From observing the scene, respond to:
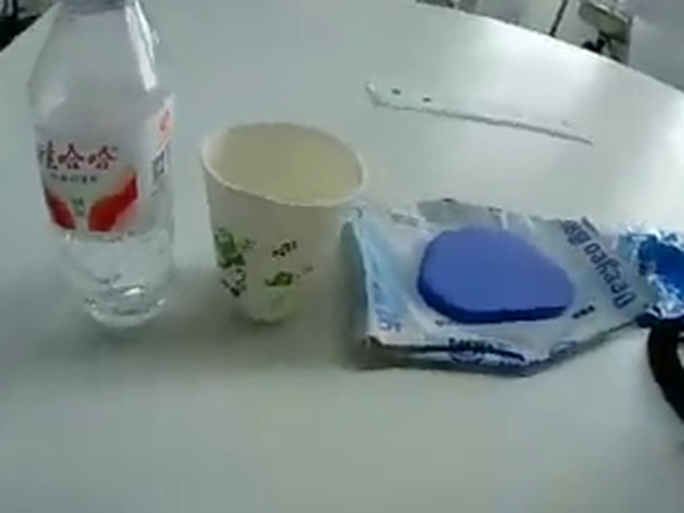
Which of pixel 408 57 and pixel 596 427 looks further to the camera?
pixel 408 57

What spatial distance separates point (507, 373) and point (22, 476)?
0.245 metres

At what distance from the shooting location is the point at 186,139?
36.8 centimetres

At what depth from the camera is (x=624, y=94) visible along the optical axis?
853 millimetres

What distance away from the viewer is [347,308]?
26.5 cm

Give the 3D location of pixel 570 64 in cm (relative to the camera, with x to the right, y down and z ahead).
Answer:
(46.2, -41.6, 89.6)

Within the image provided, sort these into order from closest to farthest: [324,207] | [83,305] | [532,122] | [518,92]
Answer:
[324,207], [83,305], [532,122], [518,92]

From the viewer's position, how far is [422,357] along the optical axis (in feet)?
0.803

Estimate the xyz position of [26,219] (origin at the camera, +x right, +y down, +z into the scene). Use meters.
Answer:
(-0.205, -0.032, 0.275)

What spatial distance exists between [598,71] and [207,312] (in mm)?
1047

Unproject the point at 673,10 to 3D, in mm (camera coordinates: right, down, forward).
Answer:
(1952, -1601, 2238)

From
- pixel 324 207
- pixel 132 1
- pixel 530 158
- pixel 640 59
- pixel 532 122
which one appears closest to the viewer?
pixel 132 1

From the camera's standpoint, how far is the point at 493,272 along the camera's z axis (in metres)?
0.294

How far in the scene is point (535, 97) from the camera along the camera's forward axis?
2.065ft

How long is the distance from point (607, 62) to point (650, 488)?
1.239m

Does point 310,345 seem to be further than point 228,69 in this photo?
No

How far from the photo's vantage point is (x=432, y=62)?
63.6 cm

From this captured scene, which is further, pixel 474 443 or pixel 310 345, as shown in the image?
pixel 310 345

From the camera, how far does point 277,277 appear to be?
0.730 ft

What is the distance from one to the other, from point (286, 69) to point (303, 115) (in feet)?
0.393

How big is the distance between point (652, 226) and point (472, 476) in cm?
37.2

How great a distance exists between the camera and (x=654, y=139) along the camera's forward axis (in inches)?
26.80

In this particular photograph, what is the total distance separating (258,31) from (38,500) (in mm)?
603
